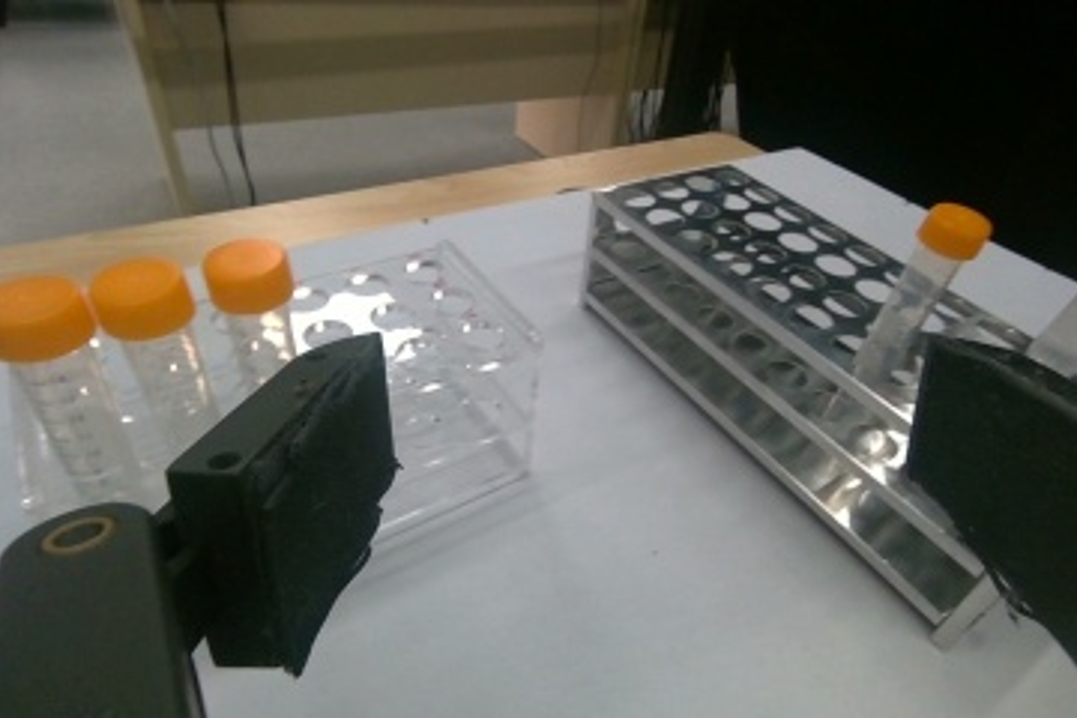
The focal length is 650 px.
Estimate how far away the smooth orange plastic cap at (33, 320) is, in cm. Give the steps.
Physical size ≈ 2.0 cm
Endpoints: (15, 283), (53, 358)
Apparent size = sqrt((53 - 15)^2 + (358 - 283)^2) = 84 px
Distance from the camera = focal length * physical size / apparent size = 650 * 2.0 / 84 = 15.5 cm
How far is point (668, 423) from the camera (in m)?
0.315
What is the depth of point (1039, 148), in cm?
98.7
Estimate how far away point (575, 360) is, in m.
0.345
